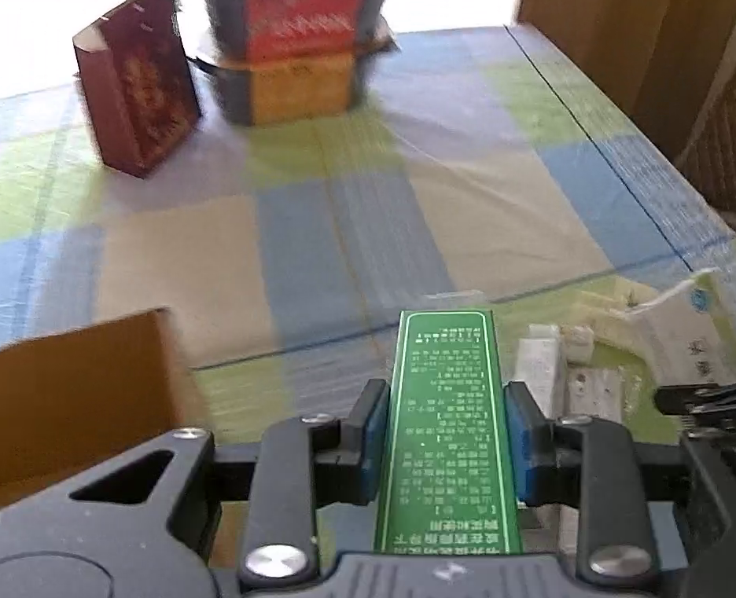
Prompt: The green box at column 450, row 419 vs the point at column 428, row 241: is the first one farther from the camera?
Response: Nope.

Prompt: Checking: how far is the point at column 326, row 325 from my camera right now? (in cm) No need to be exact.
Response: 43

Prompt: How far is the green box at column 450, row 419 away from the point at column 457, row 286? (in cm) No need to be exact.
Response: 33

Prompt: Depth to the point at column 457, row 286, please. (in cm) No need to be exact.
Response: 46

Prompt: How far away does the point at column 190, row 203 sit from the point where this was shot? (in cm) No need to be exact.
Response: 51

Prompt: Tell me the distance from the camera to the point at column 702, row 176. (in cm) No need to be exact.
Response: 96

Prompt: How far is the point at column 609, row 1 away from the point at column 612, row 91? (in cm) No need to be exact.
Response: 19

